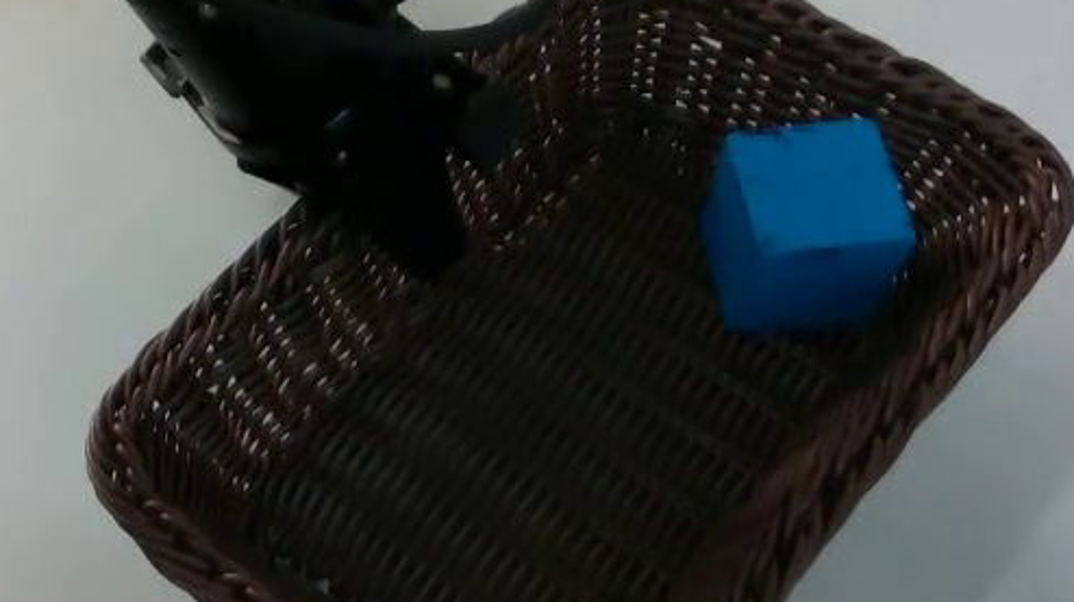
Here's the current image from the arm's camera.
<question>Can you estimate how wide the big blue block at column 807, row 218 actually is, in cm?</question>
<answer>6.9 centimeters</answer>
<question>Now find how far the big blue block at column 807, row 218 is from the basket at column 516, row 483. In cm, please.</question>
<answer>12.6 centimeters</answer>
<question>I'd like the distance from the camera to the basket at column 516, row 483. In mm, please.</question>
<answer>443 millimeters</answer>
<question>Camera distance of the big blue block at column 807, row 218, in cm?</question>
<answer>42.3 centimeters</answer>
